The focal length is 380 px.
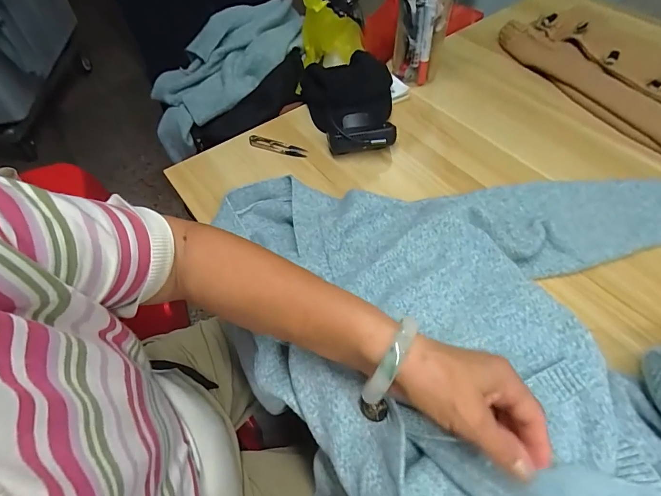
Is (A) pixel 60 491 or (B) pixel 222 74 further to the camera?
(B) pixel 222 74

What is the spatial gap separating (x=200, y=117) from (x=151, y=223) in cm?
63.3

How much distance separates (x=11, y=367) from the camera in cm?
18.9

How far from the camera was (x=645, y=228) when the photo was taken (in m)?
0.511

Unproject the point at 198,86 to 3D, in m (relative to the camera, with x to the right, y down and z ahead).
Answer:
(-0.308, -0.375, 0.870)

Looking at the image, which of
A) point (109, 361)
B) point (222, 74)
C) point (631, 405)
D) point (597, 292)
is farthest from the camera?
point (222, 74)

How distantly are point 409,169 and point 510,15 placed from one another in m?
0.438

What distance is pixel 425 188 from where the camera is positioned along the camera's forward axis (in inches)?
23.87

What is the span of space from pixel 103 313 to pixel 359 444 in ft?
0.748

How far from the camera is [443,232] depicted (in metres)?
0.436

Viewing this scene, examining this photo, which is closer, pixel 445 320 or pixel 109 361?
pixel 109 361

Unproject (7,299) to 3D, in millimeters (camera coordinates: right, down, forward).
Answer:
(-178, 28, 200)

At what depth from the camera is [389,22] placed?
917mm

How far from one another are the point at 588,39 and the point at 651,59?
0.337 ft

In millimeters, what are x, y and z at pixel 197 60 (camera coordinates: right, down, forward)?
(-310, -436, 873)

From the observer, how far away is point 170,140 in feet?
3.037

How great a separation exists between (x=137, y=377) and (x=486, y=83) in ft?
2.307

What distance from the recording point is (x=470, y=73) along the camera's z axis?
2.280 feet

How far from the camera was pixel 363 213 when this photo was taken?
473 mm

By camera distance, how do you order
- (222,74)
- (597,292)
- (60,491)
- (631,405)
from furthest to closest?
(222,74) → (597,292) → (631,405) → (60,491)

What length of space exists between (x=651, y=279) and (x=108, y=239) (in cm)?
58.9

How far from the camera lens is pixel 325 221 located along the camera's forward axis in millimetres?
472

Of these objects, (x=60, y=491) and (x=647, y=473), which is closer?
(x=60, y=491)
